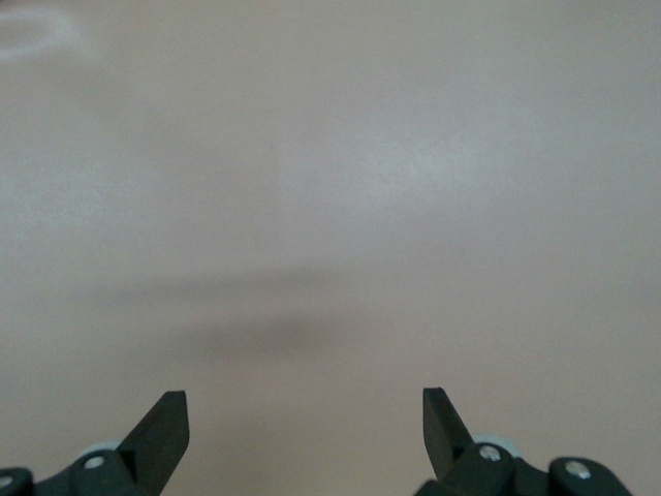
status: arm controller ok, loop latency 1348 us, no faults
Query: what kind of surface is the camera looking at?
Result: It's a plain, smooth beige-grey surface with soft shadows and a slight sheen.
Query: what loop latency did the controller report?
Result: 1348 us
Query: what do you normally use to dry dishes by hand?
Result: a dish towel
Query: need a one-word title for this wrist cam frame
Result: Gripper
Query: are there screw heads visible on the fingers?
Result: Yes, there are silver screw heads on the dark fingers.
Query: camera to the point near <341, 176> distance pls
Answer in a sentence.
Result: The point near <341, 176> sits 0.599 meters from the camera.
